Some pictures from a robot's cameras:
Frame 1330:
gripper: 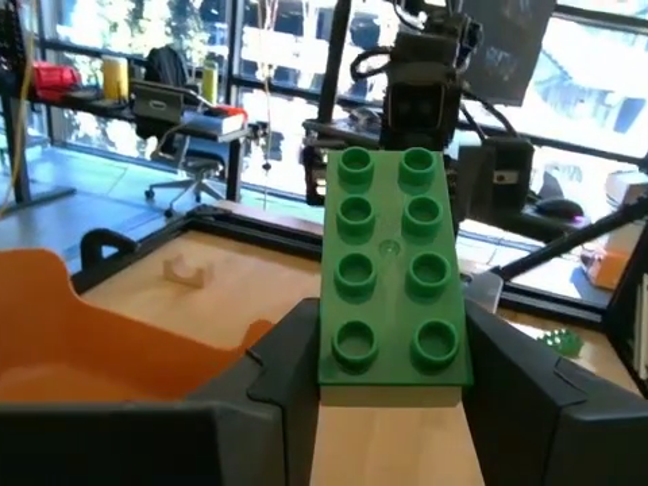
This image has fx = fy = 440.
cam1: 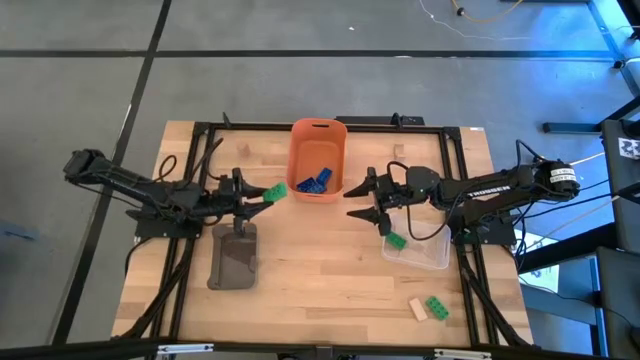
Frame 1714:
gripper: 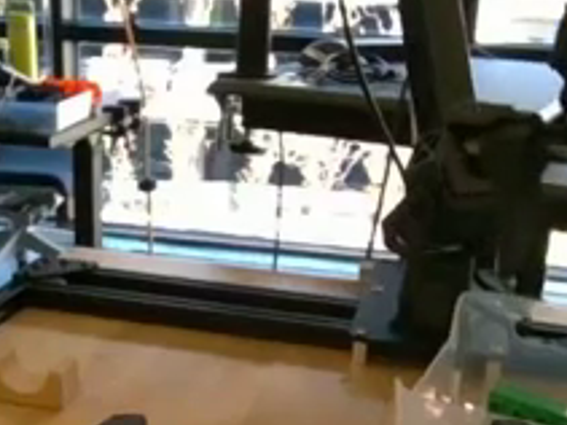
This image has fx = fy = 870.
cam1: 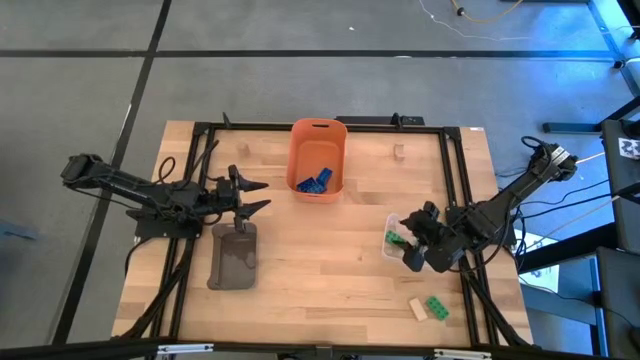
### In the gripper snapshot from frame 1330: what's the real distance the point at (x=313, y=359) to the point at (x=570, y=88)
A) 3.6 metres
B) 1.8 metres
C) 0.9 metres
A) 3.6 metres

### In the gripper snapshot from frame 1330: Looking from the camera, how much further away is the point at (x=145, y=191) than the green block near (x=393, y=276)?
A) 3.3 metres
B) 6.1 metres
A) 3.3 metres

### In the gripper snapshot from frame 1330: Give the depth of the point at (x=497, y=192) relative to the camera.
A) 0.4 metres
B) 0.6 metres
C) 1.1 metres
A) 0.4 metres

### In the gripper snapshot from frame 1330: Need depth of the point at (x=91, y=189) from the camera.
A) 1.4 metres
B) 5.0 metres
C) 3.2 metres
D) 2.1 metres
C) 3.2 metres

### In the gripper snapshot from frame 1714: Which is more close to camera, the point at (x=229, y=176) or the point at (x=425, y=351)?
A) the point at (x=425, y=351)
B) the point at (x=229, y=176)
A) the point at (x=425, y=351)

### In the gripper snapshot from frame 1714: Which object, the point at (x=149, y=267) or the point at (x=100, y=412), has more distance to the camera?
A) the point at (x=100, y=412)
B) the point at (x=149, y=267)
B) the point at (x=149, y=267)

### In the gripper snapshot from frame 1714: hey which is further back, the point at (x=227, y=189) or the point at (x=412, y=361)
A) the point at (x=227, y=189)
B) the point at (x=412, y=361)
A) the point at (x=227, y=189)

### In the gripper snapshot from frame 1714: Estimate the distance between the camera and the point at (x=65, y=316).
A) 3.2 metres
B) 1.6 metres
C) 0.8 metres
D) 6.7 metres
C) 0.8 metres

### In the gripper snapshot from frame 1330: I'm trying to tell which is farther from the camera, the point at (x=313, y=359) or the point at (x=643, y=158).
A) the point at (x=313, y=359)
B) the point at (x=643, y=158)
B) the point at (x=643, y=158)

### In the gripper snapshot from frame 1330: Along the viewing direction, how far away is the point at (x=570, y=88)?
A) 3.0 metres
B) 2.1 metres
A) 3.0 metres

